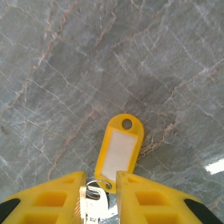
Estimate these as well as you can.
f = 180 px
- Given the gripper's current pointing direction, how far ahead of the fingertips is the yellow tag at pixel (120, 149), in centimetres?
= 1.7
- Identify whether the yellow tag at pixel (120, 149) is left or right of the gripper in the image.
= right
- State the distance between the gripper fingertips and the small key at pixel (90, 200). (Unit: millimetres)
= 32
